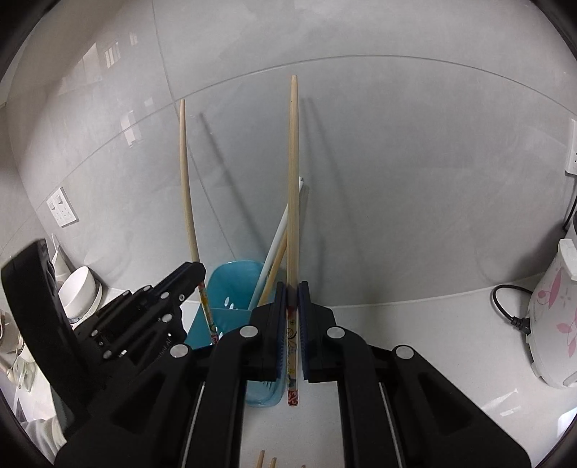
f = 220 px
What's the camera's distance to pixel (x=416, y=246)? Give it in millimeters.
Approx. 248 mm
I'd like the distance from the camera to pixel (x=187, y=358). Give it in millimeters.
Approx. 61 mm
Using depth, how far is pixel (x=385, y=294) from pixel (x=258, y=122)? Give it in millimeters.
Approx. 290 mm
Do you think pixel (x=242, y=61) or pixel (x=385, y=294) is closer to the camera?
Pixel (x=242, y=61)
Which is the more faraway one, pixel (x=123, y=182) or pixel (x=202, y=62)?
Pixel (x=123, y=182)
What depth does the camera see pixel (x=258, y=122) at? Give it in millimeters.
Approx. 181 mm
